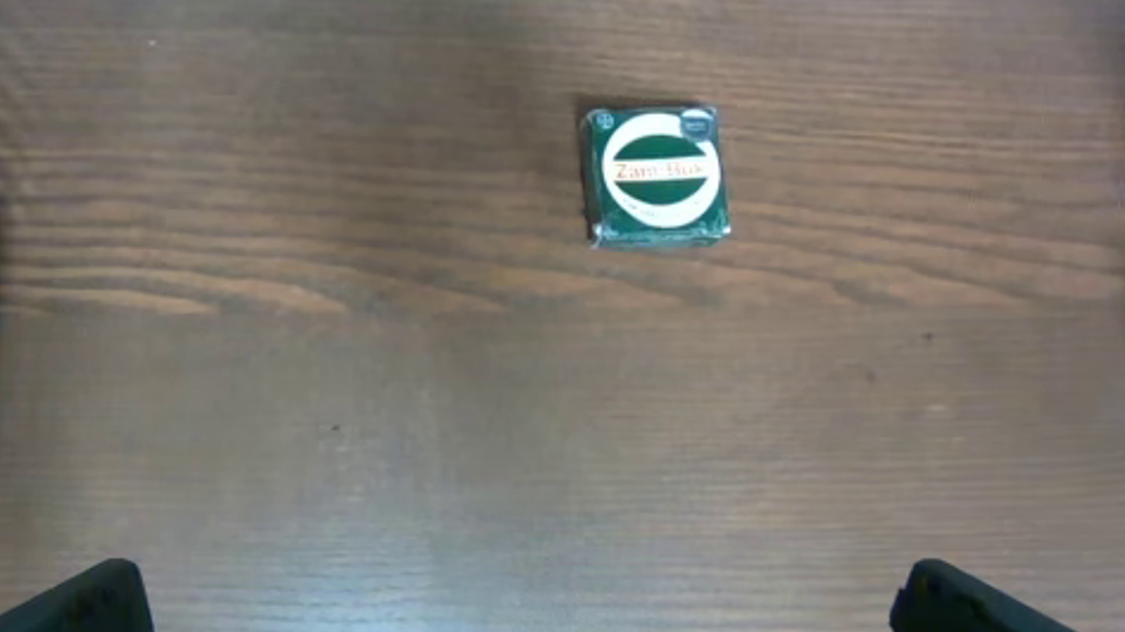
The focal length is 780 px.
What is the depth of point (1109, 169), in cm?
41.4
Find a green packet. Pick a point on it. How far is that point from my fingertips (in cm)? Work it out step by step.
Where the fingertips would meet: at (507, 607), depth ≈ 9.5 cm
Green packet: at (655, 177), depth ≈ 36.1 cm
Forward = object depth − fingertip depth = 36.1 − 9.5 = 26.6 cm
Right of the fingertips ≈ 6.6 cm
Down from the fingertips ≈ -10.7 cm
Distance = √(forward² + right² + down²) = √(26.6² + 6.6² + (-10.7)²) = 29.4 cm
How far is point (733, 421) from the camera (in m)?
0.372
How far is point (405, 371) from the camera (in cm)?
36.1
